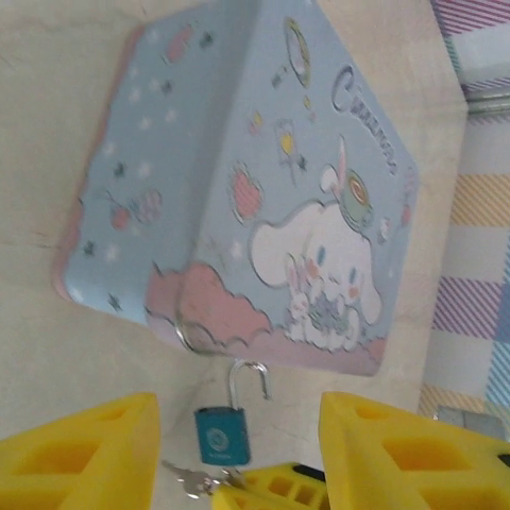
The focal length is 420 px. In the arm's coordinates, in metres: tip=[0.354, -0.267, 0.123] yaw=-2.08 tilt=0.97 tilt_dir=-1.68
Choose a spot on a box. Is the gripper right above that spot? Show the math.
Box: pixel (243, 215)
Spot straight below the gripper: (18, 332)
Offset right in the image: about 0.037 m
Offset up in the image: about 0.043 m
Image right, in the arm's axes = (cos(yaw), sin(yaw)) = (cos(-2.08), sin(-2.08)) = (-0.487, -0.873)
Image up, in the arm's axes = (-sin(yaw), cos(yaw)) = (0.873, -0.487)
Move = offset right * image right + offset up * image up = 0.037 * (-0.487, -0.873) + 0.043 * (0.873, -0.487) = (0.020, -0.053) m
Goal = tip + move = (0.354, -0.267) + (0.020, -0.053) = (0.374, -0.320) m
Length of the move = sqrt(0.020^2 + (-0.053)^2) = 0.057 m
Lined up (within 0.02 m)? 0.057 >= 0.02, so no
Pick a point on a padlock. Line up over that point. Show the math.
Padlock: pixel (222, 425)
Spot straight below the gripper: (18, 332)
Offset right in the image: about 0.070 m
Offset up in the image: about -0.055 m
Image right, in the arm's axes = (cos(yaw), sin(yaw)) = (cos(-2.08), sin(-2.08)) = (-0.487, -0.873)
Image up, in the arm's axes = (-sin(yaw), cos(yaw)) = (0.873, -0.487)
Move = offset right * image right + offset up * image up = 0.070 * (-0.487, -0.873) + (-0.055) * (0.873, -0.487) = (-0.082, -0.034) m
Goal = tip + move = (0.354, -0.267) + (-0.082, -0.034) = (0.272, -0.301) m
Length of the move = sqrt((-0.082)^2 + (-0.034)^2) = 0.089 m
Lined up before the move (within 0.02 m)? 0.089 >= 0.02, so no
